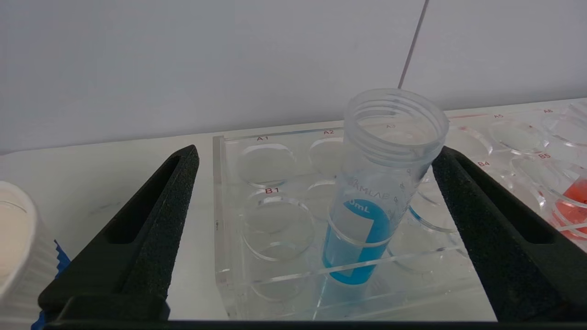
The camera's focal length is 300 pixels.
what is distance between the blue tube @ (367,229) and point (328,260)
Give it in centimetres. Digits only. 4.3
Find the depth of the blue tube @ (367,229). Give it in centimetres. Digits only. 11.3
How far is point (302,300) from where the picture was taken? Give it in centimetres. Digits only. 17.3
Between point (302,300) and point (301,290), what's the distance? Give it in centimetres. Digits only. 0.6
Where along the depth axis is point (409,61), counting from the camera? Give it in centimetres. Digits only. 27.2
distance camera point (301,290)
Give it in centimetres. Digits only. 17.2
